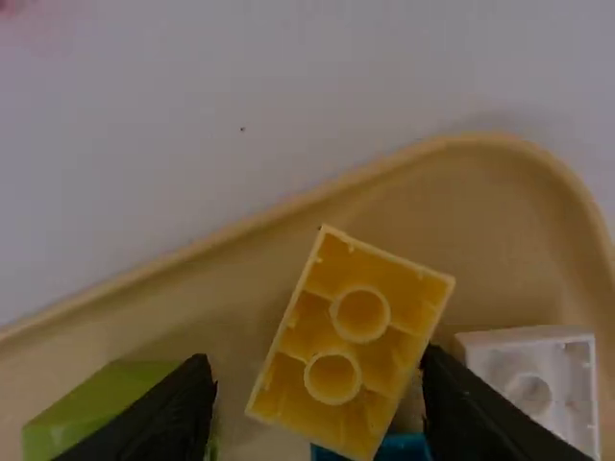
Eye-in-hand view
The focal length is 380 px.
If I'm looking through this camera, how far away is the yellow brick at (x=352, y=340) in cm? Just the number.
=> 7.8
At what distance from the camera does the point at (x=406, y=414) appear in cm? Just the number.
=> 11.2
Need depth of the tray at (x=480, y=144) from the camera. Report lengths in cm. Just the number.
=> 10.1
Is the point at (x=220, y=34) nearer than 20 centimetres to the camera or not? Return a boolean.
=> true
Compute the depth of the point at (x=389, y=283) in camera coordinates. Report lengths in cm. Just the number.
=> 8.3
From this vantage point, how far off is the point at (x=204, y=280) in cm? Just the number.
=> 11.4
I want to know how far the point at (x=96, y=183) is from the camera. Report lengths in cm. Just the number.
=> 11.7
